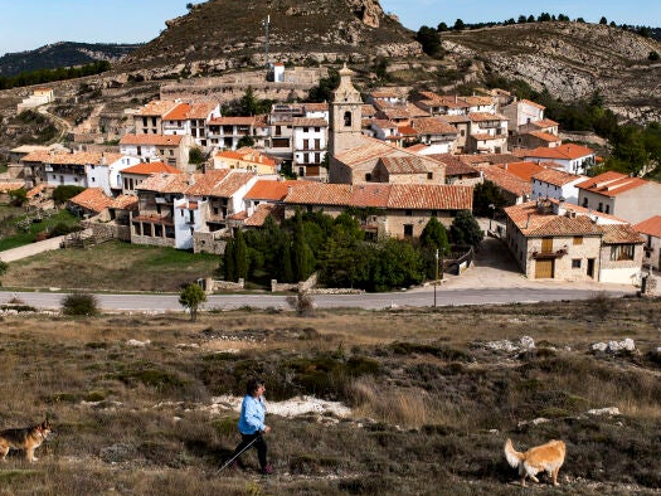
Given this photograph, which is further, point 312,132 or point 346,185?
point 312,132

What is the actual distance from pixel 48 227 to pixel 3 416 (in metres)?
48.5

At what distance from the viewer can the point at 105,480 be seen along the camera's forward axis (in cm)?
955

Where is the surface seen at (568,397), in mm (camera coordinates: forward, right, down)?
(14547, 5000, 3135)

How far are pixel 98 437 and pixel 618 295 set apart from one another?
112 ft

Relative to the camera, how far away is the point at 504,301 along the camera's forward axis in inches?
1485

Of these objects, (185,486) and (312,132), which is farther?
(312,132)

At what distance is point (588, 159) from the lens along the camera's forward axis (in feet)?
247

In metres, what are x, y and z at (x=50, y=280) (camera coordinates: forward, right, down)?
(44.82, -18.07, 2.08)

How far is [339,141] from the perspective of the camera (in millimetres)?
58876

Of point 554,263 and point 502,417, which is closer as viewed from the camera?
point 502,417

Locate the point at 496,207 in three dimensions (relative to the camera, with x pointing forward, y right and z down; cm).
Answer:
(5731, 1374, -338)

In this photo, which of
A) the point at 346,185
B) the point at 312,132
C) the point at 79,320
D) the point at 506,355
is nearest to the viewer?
the point at 506,355

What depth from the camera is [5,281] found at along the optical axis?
44387 millimetres

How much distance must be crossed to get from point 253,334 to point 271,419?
1094cm

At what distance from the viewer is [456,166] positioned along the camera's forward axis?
61.5 meters

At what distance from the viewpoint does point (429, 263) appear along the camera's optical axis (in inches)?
1683

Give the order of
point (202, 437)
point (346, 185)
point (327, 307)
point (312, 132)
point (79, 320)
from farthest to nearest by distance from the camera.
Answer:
1. point (312, 132)
2. point (346, 185)
3. point (327, 307)
4. point (79, 320)
5. point (202, 437)

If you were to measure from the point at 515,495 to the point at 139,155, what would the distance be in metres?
66.4

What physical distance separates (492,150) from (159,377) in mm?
69109

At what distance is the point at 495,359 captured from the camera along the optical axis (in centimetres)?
1945

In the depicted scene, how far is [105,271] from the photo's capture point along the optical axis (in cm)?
4663

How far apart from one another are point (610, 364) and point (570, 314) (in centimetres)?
1398
